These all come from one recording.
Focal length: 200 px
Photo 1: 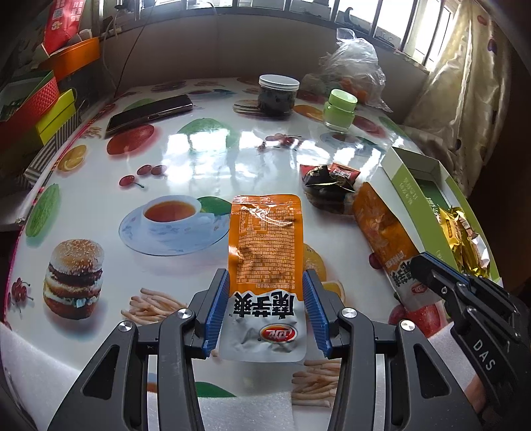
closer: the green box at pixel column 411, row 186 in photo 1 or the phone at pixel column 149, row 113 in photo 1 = the green box
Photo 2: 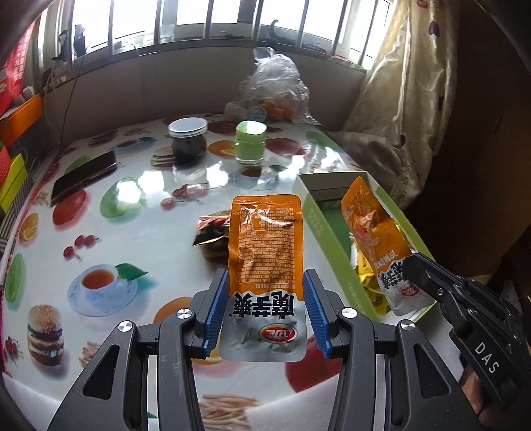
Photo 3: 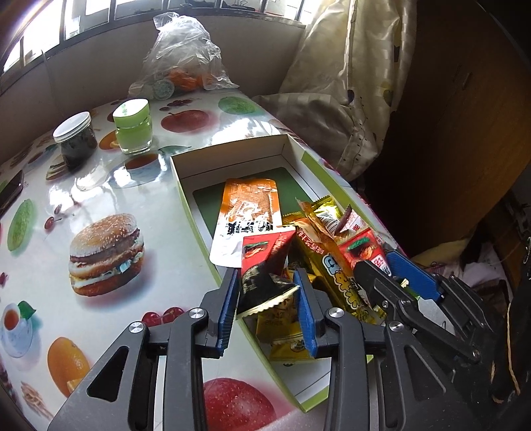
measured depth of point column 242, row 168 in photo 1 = 22.5 cm
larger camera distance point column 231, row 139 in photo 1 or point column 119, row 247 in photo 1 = point column 231, row 139 in photo 1
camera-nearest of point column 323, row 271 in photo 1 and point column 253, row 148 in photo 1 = point column 323, row 271 in photo 1
